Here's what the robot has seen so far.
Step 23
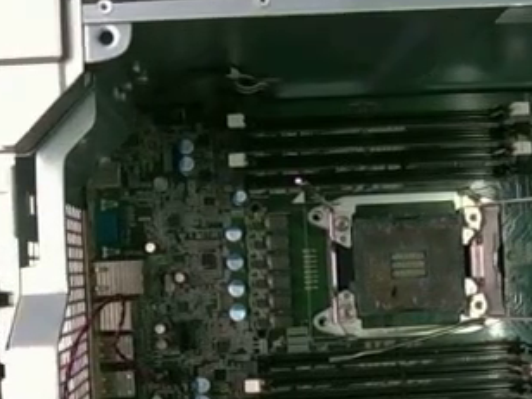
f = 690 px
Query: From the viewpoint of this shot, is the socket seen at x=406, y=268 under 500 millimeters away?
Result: yes
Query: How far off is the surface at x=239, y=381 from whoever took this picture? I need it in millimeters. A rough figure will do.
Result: 354
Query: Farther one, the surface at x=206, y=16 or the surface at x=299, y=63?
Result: surface at x=299, y=63
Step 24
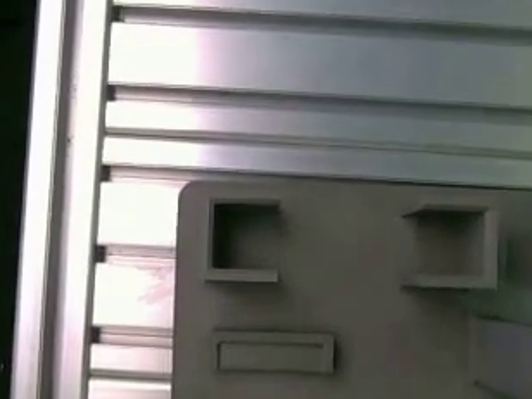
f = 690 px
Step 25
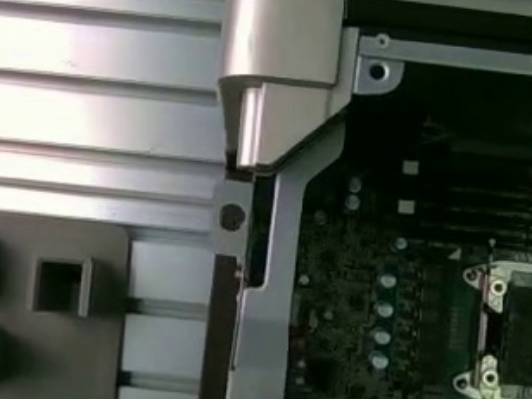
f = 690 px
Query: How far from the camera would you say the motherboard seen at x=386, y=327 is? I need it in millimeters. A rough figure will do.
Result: 352
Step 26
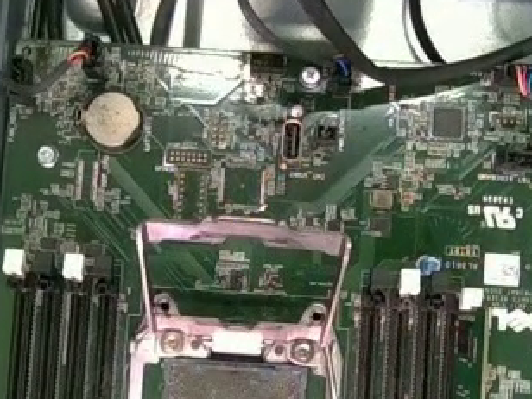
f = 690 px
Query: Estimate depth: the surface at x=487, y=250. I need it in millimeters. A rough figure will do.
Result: 253
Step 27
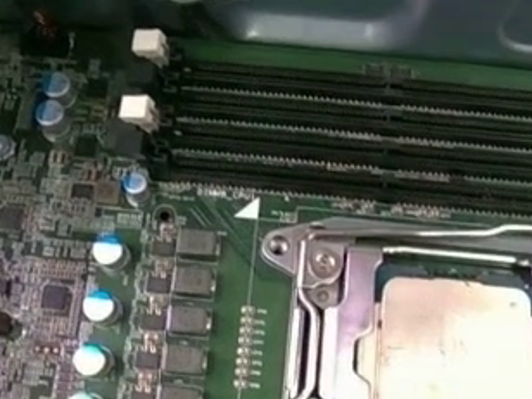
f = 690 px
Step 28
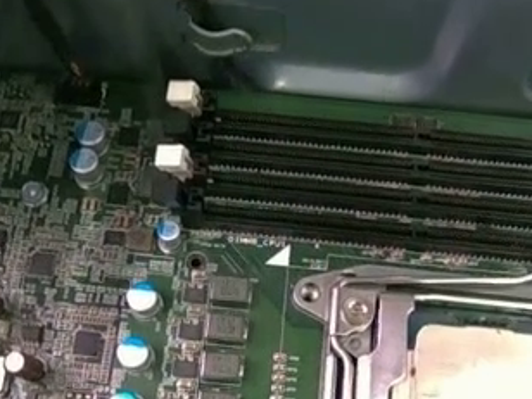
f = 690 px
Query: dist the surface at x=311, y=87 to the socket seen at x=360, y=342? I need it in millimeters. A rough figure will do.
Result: 81
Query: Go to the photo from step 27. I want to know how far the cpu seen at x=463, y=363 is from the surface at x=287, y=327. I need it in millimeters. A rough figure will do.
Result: 46
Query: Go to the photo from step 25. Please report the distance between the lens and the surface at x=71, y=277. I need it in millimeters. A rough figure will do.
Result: 352
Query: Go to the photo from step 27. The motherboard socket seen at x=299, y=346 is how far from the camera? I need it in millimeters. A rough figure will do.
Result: 176
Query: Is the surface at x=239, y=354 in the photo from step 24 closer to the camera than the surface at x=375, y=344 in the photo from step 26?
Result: no
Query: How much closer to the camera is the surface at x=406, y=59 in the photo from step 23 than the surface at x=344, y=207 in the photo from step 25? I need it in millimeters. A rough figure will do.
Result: 57
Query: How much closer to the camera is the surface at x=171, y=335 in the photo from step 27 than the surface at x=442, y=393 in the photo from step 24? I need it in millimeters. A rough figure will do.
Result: 146
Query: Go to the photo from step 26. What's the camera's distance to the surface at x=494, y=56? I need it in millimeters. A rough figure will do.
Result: 253
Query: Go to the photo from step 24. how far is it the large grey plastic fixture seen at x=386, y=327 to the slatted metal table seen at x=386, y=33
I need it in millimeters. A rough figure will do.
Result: 145
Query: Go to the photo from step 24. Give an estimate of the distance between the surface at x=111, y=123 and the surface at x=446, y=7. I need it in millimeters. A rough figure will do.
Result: 176
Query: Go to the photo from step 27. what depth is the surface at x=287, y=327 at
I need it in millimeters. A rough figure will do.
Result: 181
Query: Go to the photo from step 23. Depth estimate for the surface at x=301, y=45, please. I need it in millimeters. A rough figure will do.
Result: 267
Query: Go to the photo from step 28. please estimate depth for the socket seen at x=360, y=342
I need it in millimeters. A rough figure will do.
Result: 181
